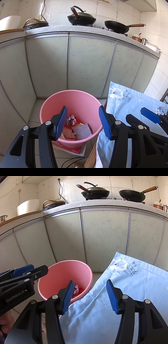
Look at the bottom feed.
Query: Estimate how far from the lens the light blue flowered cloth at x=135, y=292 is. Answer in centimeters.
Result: Roughly 20 cm from the viewpoint.
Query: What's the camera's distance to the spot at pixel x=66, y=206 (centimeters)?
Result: The spot at pixel x=66, y=206 sits about 56 cm away.
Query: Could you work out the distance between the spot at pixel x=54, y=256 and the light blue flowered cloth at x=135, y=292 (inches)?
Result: 35 in
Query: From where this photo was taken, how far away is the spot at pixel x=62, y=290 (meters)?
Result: Close to 0.09 m.
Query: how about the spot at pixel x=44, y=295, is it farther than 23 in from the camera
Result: no
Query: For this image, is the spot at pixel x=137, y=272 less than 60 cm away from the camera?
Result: yes
